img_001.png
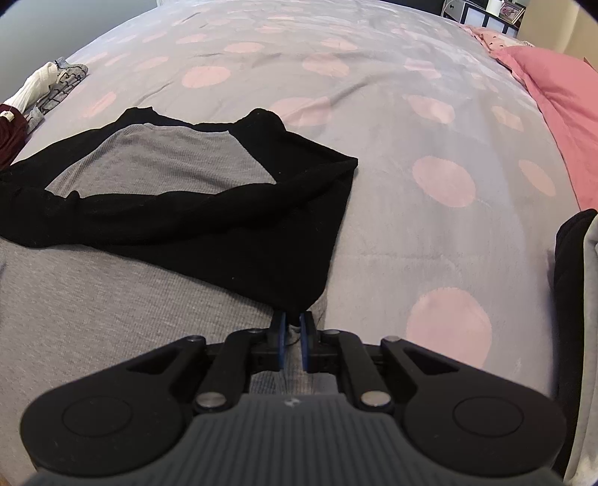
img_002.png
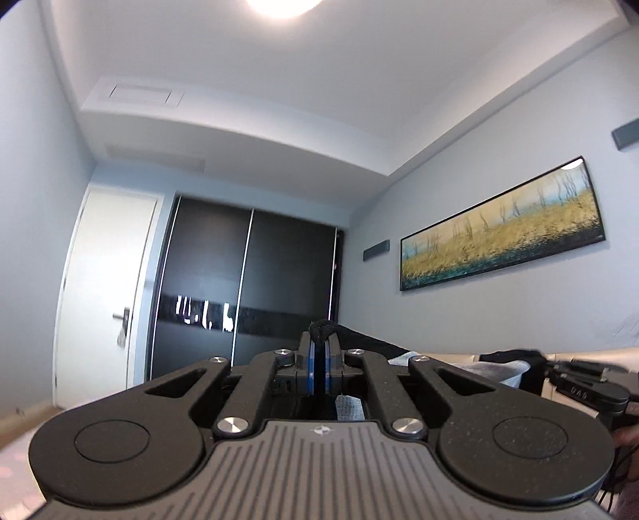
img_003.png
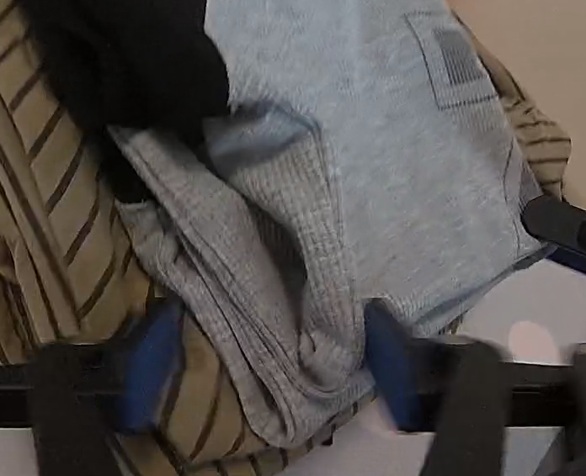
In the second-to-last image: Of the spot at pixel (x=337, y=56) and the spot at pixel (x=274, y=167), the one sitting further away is the spot at pixel (x=274, y=167).
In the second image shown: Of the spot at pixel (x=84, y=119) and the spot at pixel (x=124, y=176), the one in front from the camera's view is the spot at pixel (x=84, y=119).
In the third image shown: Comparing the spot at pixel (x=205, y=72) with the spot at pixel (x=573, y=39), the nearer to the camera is the spot at pixel (x=205, y=72).
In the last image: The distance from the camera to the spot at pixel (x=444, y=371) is 99 mm.
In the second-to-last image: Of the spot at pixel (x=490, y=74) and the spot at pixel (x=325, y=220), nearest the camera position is the spot at pixel (x=490, y=74).
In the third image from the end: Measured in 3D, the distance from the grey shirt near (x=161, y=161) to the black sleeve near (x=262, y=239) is 142 mm.
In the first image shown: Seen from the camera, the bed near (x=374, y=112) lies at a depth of 294 mm.
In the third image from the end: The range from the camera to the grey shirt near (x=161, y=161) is 240 mm.
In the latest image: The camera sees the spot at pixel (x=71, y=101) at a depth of 167 mm.
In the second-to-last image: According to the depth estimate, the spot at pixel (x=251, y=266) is 2770 mm from the camera.
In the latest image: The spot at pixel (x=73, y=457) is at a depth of 69 mm.
